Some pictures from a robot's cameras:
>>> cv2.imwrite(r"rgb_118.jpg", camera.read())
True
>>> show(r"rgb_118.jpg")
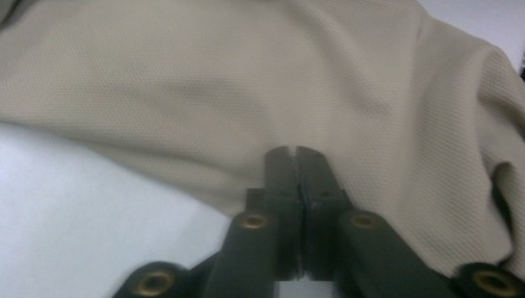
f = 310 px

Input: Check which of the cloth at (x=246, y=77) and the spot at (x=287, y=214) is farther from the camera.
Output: cloth at (x=246, y=77)
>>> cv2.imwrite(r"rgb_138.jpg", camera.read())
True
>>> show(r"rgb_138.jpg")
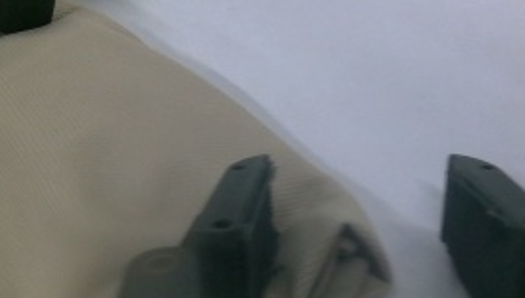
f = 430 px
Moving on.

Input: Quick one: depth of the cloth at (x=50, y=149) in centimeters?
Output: 11.9
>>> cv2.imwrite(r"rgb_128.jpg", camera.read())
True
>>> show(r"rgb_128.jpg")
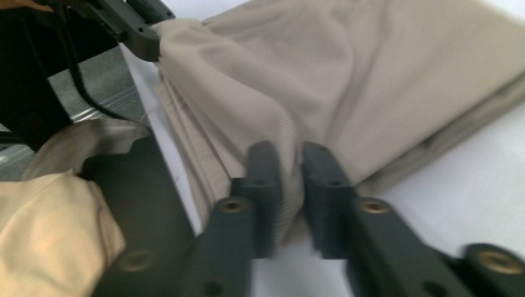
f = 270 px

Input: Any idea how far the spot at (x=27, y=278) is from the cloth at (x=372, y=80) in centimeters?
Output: 25.7
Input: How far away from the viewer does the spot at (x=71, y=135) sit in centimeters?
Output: 37.0
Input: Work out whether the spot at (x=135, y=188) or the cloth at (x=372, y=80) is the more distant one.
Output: spot at (x=135, y=188)
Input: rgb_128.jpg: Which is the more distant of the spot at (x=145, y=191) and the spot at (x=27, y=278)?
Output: spot at (x=145, y=191)
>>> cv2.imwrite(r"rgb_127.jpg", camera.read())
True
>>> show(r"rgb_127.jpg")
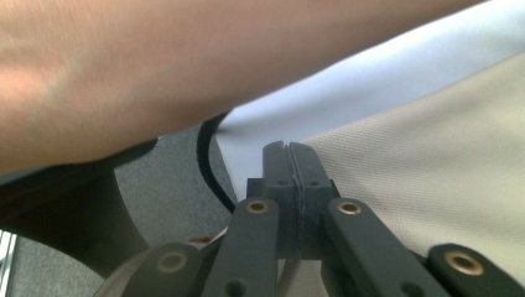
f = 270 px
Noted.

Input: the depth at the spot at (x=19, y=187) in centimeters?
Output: 16.9
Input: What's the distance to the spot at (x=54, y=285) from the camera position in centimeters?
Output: 100.1
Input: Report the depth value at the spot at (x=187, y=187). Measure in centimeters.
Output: 111.0
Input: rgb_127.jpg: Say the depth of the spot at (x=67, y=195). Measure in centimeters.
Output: 20.6
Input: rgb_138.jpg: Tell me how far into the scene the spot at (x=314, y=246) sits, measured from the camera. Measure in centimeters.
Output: 8.2
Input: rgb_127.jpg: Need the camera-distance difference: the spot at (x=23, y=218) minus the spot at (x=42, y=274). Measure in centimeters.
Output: -82.6
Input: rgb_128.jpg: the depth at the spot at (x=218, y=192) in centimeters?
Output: 11.9
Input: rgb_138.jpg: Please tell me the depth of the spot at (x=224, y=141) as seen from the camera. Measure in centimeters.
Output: 11.1
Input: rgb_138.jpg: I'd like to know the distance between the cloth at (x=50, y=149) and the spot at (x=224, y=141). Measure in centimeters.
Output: 4.6
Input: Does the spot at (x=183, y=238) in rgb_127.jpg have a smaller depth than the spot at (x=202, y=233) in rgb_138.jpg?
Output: nope
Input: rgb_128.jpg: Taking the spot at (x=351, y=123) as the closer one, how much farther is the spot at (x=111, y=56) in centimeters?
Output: 142.3
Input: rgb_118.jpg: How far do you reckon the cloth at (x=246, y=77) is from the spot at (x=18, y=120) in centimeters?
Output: 7.8
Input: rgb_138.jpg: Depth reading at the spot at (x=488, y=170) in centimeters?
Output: 7.9
